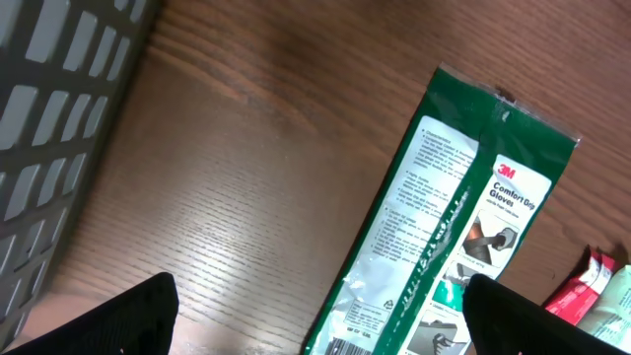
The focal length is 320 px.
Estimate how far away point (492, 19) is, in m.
0.254
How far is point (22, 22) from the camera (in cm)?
10.6
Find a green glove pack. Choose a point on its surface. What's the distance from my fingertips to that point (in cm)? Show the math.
Where the fingertips would meet: pixel (314, 291), depth ≈ 9.5 cm
Green glove pack: pixel (444, 237), depth ≈ 25.8 cm
Forward = object depth - fingertip depth = 25.8 - 9.5 = 16.3 cm
Right of the fingertips ≈ 10.3 cm
Down from the fingertips ≈ 1.4 cm
Straight-line distance = sqrt(forward^2 + right^2 + down^2) = sqrt(16.3^2 + 10.3^2 + 1.4^2) = 19.3 cm
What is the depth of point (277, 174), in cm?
25.0
